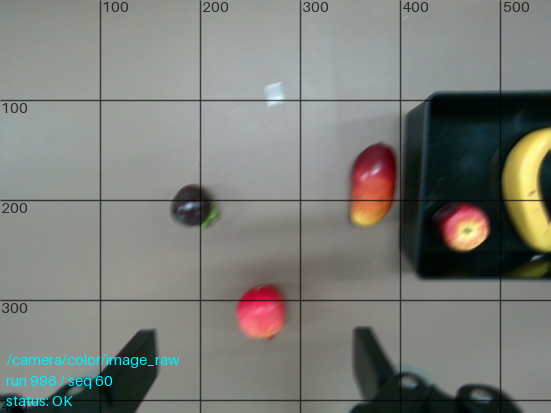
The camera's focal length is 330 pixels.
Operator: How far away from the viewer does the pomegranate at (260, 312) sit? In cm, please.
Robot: The distance from the camera to the pomegranate at (260, 312) comes out to 49.5cm.
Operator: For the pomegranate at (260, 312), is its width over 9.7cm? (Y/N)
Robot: N
